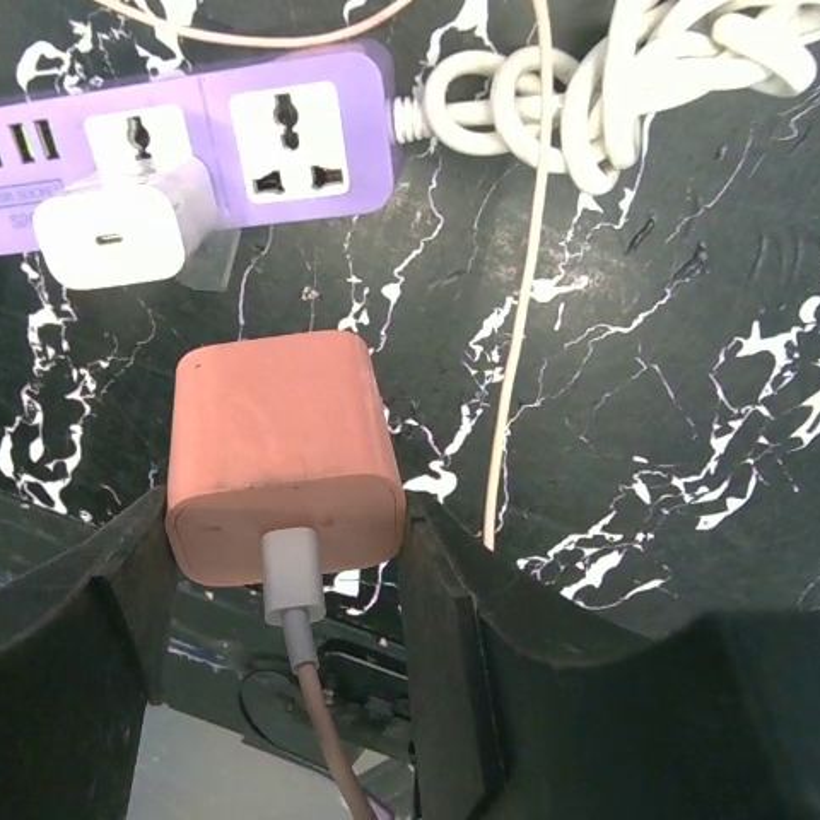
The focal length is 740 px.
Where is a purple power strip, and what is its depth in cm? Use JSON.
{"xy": [7, 152], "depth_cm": 24.8}
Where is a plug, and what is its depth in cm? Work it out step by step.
Location: (122, 226)
Edge pixels: (117, 175), (138, 283)
Size in the image = √((138 − 117)² + (283 − 175)²) = 110 px
Actual size ≈ 3.0 cm
Depth = focal length × actual size / size in the image = 740 × 3.0 / 110 = 20.2 cm
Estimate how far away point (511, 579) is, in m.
0.095
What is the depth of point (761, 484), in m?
0.302
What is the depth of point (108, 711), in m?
0.094
